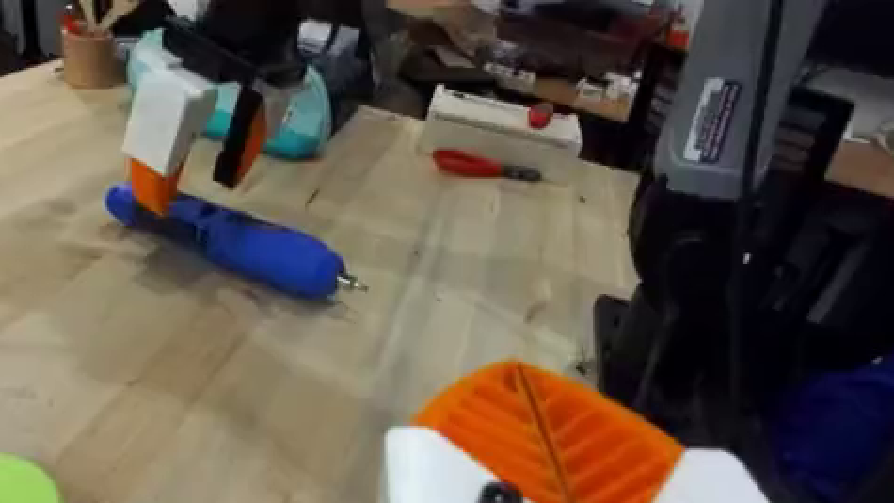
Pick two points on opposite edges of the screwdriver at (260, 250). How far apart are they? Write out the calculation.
True size ≈ 22.2 cm
Edges: (105, 199), (366, 286)
Size in the image = sqrt((366 - 105)^2 + (286 - 199)^2) = 275 px
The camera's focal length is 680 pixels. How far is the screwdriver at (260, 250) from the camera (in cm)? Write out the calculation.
Distance = focal length * true size / size in the image = 680 * 22.2 / 275 = 54.9 cm
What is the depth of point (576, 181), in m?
0.828
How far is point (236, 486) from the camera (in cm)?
35.9
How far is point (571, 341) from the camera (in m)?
0.530
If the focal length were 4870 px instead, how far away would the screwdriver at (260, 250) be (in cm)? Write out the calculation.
Distance = focal length * true size / size in the image = 4870 * 22.2 / 275 = 393.1 cm
